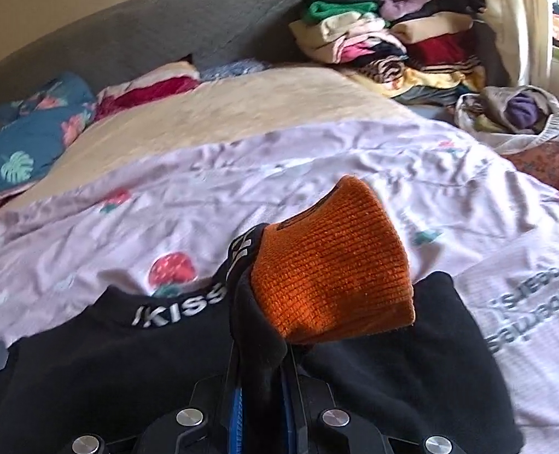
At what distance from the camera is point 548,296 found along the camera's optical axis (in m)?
0.25

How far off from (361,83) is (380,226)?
1.45 metres

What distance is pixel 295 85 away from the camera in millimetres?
1159

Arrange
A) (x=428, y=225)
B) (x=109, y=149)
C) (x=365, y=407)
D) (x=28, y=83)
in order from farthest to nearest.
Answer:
(x=28, y=83)
(x=109, y=149)
(x=428, y=225)
(x=365, y=407)

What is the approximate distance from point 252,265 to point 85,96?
169.5cm

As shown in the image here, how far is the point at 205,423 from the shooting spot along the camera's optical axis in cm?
6.8

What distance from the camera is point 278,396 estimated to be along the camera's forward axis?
0.09m

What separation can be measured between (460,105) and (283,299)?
157.6 centimetres

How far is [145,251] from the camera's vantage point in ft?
1.30

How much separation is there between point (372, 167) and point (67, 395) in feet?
1.61

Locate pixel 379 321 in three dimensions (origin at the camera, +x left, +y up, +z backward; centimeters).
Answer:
(-2.8, -2.5, -8.7)

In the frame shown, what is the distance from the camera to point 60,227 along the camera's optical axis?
48.3cm

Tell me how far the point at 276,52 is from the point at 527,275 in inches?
71.96

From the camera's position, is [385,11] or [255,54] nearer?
[385,11]

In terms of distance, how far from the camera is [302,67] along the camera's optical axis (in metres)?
1.51

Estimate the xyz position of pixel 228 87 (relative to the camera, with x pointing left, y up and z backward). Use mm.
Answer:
(204, 596, -1326)

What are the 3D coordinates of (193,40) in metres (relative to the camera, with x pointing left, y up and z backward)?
(0.458, 1.066, -1.646)

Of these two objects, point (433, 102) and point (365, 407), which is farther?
point (433, 102)

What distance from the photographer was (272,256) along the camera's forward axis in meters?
0.10

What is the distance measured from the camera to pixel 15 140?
78.7cm

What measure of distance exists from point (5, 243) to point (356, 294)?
645mm

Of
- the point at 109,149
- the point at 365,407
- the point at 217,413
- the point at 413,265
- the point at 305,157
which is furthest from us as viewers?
the point at 109,149

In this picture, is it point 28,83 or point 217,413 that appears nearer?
point 217,413
